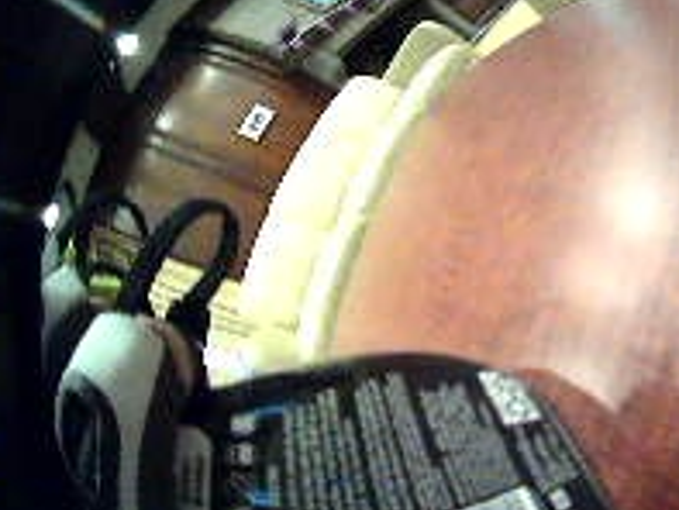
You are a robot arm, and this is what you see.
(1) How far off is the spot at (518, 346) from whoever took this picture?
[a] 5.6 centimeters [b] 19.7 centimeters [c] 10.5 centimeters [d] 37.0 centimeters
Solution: [c] 10.5 centimeters
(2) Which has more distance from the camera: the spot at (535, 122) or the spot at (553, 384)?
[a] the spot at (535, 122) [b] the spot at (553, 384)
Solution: [a] the spot at (535, 122)
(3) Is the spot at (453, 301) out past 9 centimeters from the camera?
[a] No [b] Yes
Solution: [b] Yes
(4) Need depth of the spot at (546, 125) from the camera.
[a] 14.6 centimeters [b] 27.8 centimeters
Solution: [a] 14.6 centimeters
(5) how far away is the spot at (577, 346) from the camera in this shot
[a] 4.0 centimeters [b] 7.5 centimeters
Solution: [b] 7.5 centimeters
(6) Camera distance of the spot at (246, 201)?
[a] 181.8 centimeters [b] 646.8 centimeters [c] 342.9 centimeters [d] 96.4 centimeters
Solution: [a] 181.8 centimeters
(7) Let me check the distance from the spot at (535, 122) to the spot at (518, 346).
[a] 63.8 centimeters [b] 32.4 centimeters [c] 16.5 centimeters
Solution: [c] 16.5 centimeters
